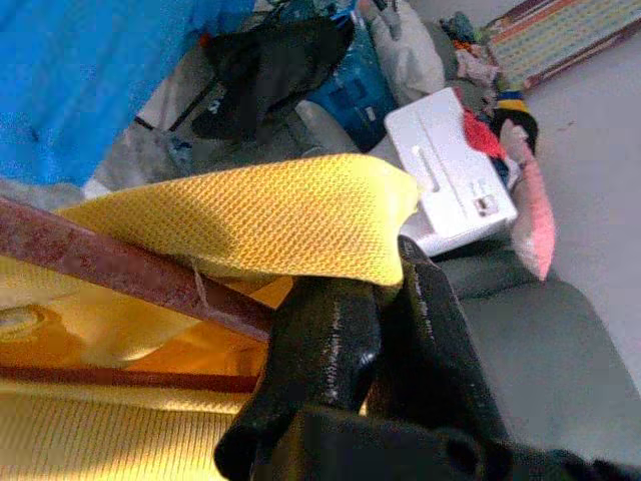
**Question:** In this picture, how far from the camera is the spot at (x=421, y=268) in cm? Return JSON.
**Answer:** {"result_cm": 7.5}

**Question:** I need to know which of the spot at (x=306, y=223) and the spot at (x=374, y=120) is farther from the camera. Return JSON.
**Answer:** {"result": "spot at (x=374, y=120)"}

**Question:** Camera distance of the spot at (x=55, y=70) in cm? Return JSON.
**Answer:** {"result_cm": 59.2}

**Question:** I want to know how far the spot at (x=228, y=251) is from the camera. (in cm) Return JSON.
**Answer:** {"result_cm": 6.9}

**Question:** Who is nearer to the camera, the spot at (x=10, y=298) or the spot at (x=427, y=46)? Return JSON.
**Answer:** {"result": "spot at (x=10, y=298)"}

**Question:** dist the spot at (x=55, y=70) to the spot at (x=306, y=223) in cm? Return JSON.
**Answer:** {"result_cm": 69.5}

